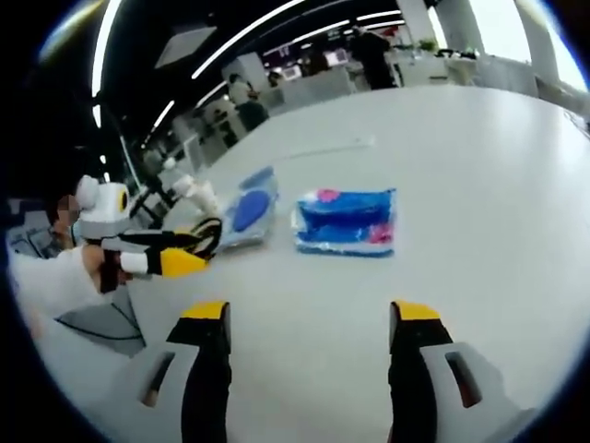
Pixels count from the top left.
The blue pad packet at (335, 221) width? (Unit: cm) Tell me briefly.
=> 13.3 cm
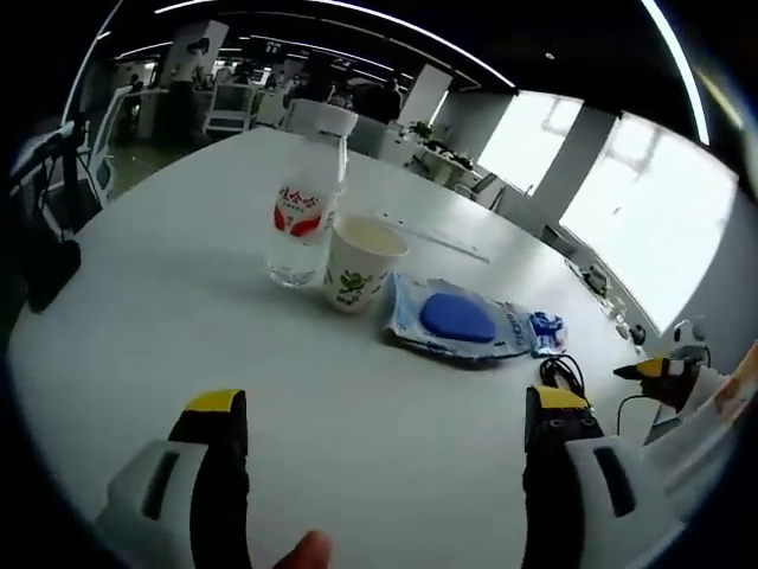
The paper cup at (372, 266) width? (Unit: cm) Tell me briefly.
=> 6.1 cm
